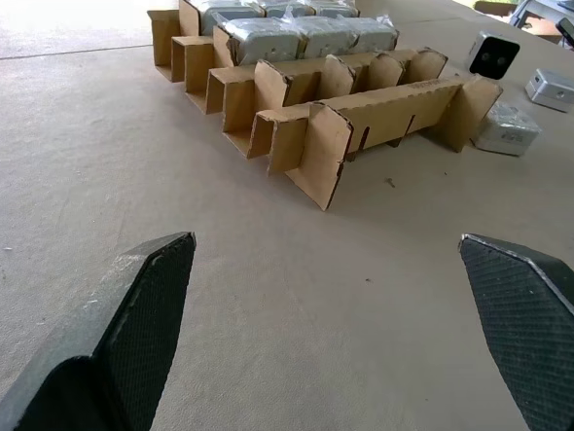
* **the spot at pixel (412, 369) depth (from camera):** 14 centimeters
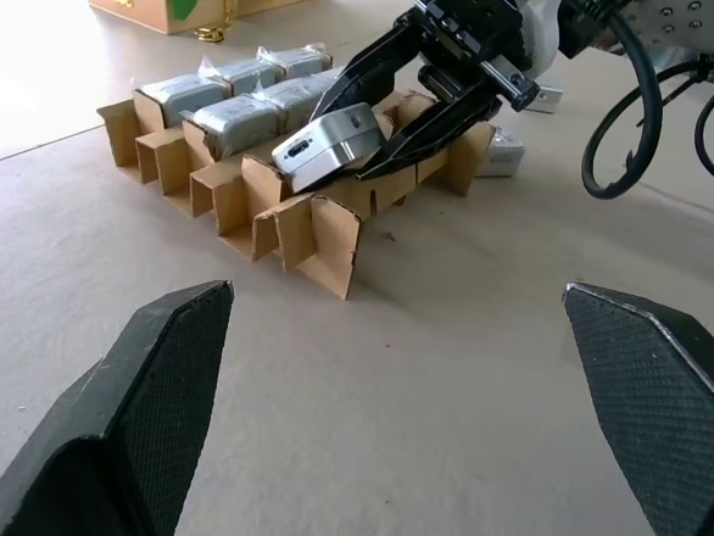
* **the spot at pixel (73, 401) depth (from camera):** 6 centimeters
